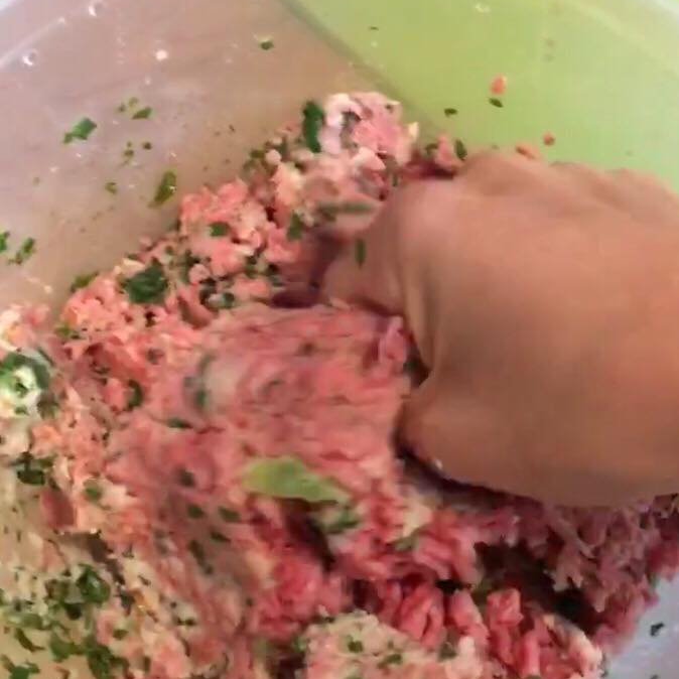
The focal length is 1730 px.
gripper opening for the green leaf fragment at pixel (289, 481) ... 1.1 cm
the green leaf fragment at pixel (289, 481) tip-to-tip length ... 2.7 cm
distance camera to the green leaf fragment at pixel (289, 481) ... 44.1 cm
